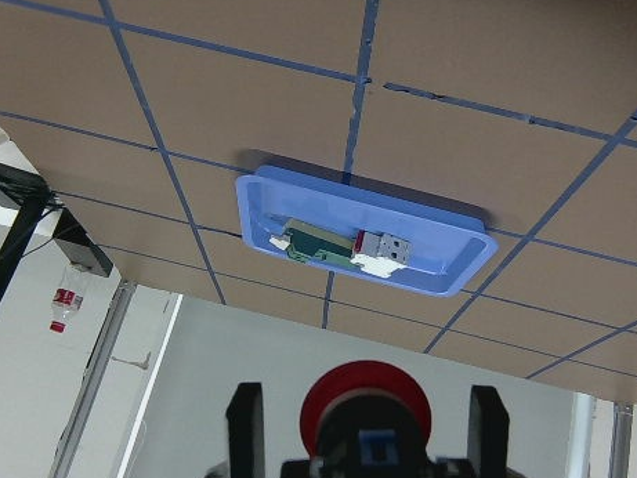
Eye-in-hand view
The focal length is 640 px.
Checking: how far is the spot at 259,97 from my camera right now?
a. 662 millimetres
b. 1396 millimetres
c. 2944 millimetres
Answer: a.
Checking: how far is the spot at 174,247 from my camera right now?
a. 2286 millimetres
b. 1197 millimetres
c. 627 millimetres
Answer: b.
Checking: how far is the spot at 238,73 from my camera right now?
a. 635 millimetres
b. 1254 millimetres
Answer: a.
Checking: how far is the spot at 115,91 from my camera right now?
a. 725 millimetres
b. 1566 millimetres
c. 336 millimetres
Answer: a.
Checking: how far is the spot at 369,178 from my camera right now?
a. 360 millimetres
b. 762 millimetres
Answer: b.
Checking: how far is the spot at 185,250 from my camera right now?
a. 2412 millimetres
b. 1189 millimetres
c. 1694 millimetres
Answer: b.
